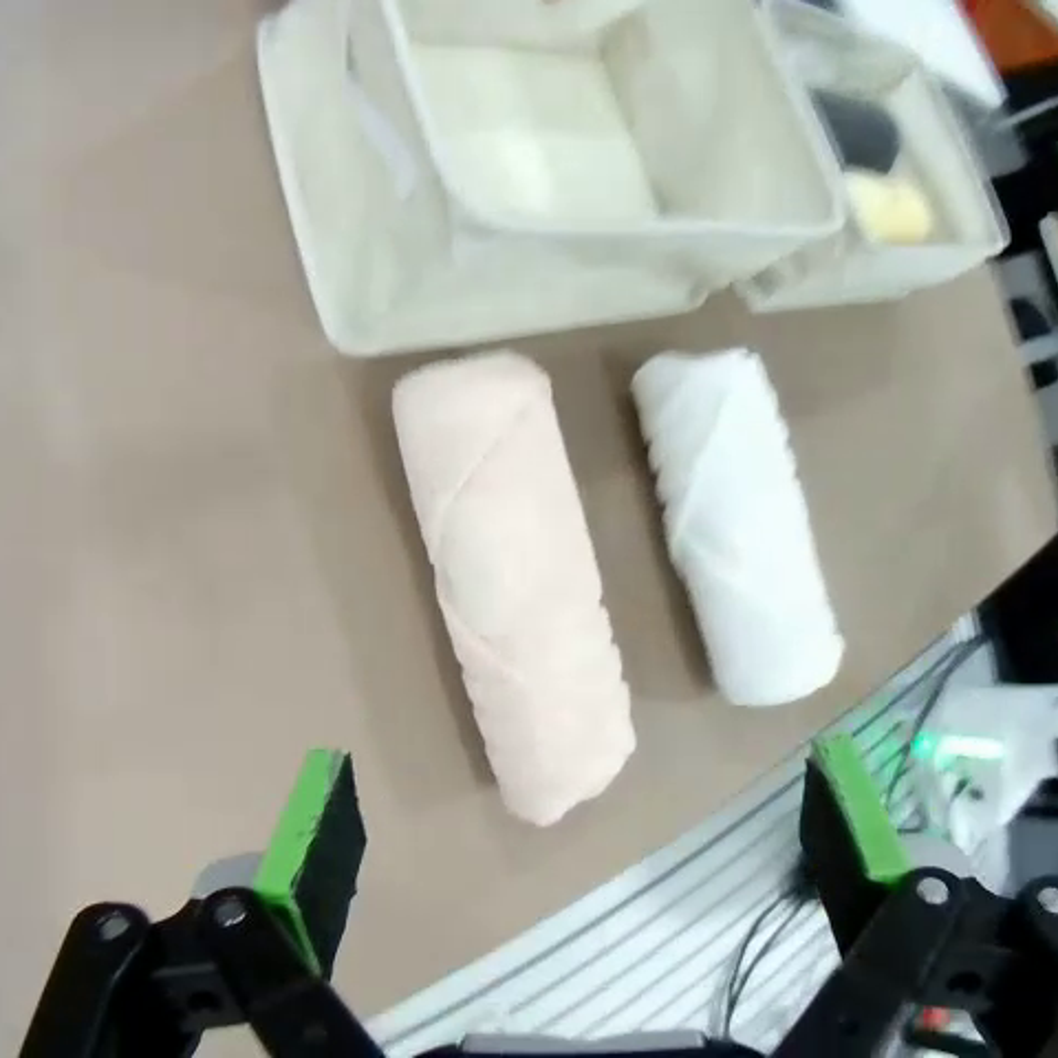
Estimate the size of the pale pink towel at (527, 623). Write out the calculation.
True size ~ 21.0 cm
Edges: (460, 359), (574, 806)
Size in pixels = sqrt((574 - 460)**2 + (806 - 359)**2) = 461 px
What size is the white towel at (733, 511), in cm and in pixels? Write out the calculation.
True size ~ 20.1 cm
Edges: (693, 358), (784, 701)
Size in pixels = sqrt((784 - 693)**2 + (701 - 358)**2) = 355 px
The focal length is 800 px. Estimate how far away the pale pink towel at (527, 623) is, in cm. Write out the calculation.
Distance = focal length * true size / size in pixels = 800 * 21.0 / 461 = 36.4 cm
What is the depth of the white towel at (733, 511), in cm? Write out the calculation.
Distance = focal length * true size / size in pixels = 800 * 20.1 / 355 = 45.3 cm
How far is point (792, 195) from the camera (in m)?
0.449
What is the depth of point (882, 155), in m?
0.614
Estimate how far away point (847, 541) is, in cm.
59.2
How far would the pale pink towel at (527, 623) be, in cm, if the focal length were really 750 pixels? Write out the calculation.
Distance = focal length * true size / size in pixels = 750 * 21.0 / 461 = 34.2 cm
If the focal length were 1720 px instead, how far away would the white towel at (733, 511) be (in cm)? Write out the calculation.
Distance = focal length * true size / size in pixels = 1720 * 20.1 / 355 = 97.4 cm
